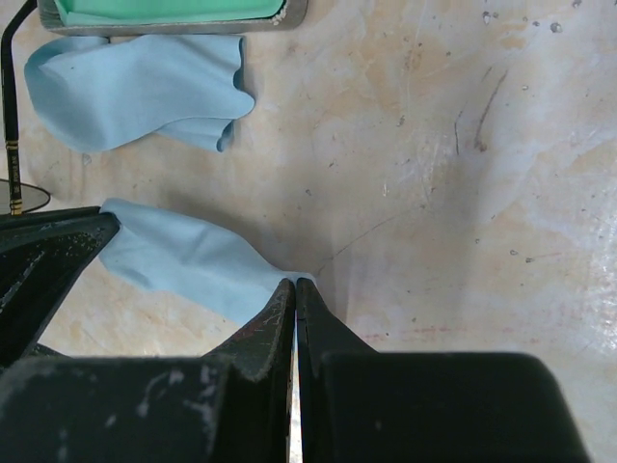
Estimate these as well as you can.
Does the light-blue cloth at (101, 94) stretch wider than 2 centimeters? Return JSON.
Answer:
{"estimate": true}
